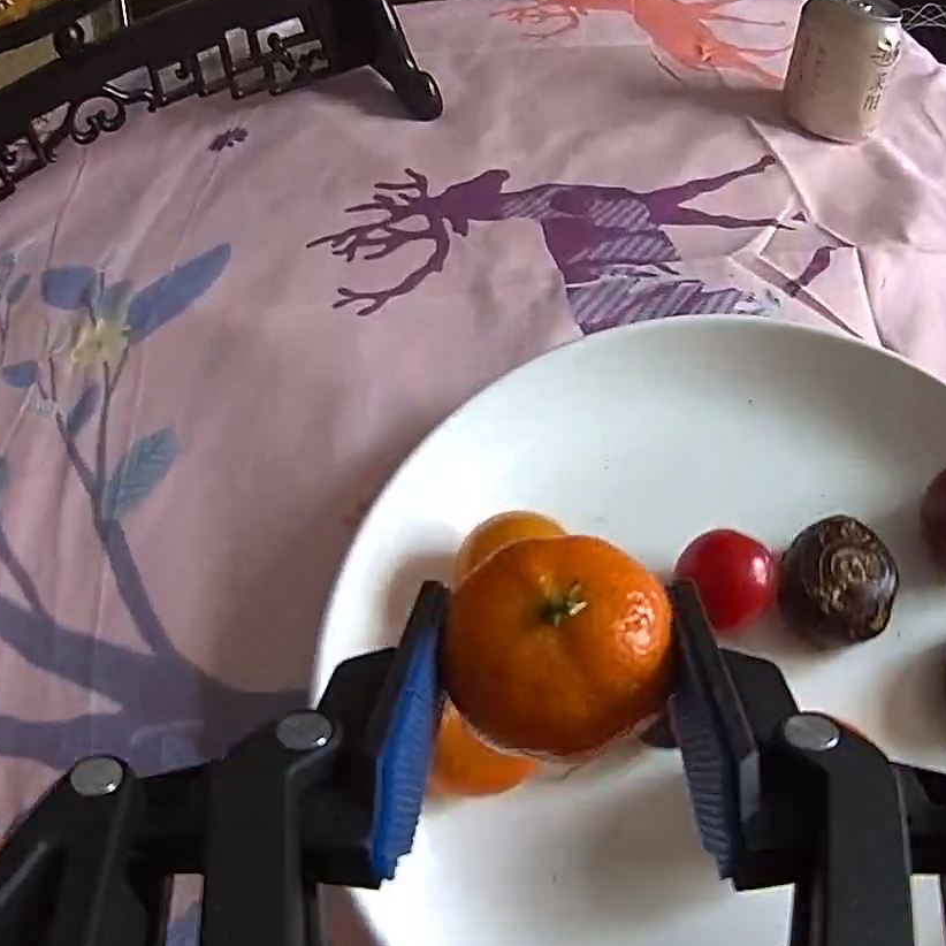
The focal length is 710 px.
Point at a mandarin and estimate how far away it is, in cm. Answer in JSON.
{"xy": [556, 631], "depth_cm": 10.1}
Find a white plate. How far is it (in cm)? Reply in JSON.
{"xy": [563, 922], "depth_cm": 15.6}
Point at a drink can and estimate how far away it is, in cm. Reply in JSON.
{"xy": [851, 33], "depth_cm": 33.1}
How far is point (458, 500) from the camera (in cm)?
21.2
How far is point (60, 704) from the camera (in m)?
0.186
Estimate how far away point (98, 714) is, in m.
0.186
